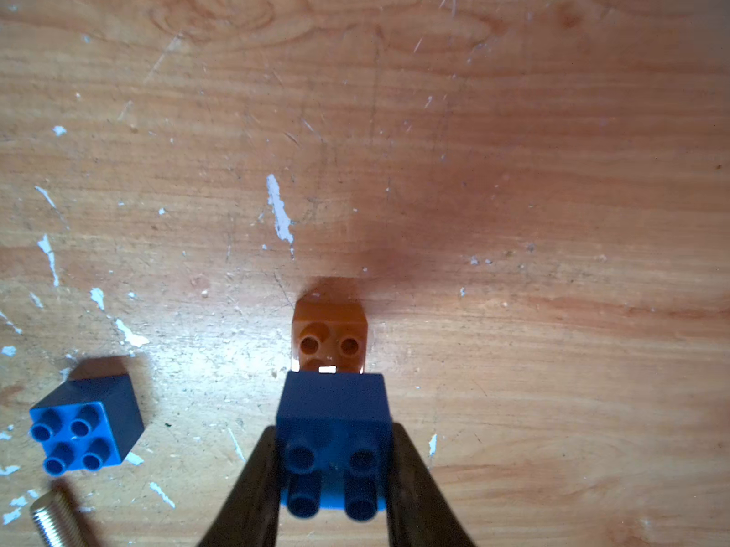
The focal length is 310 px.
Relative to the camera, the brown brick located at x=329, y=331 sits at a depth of 13 cm.
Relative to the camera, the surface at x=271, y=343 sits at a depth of 15 cm.
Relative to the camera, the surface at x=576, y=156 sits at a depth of 14 cm.
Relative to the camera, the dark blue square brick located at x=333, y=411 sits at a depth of 8 cm.
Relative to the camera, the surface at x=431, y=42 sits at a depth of 12 cm.
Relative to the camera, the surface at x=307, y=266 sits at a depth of 14 cm.
